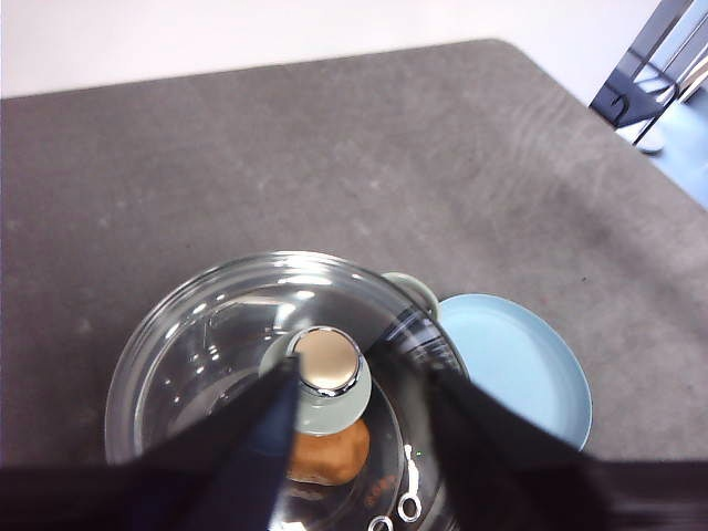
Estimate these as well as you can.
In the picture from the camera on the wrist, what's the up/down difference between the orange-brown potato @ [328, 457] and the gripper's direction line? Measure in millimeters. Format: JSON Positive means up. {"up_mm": -165}
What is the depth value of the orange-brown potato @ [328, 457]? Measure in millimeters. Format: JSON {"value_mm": 335}
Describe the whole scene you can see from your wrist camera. A grey tabletop fills most of the view, with a clear, round glass lid near your dark, blurry gripper fingers. A rounded orange-brown item shows through the glass, and a light blue plate sits beside the lid. Beyond the table there is a white surface at the top and part of a bluish floor at the upper right.
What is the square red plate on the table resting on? The plate is round and light blue; it rests on the grey table.
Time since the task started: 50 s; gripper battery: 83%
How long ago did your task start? 50 s ago
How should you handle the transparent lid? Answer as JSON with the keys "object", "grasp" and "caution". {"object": "transparent lid", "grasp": "close the fingers around the central knob and lift straight up", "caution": "move slowly and set it down gently, as it may be breakable"}
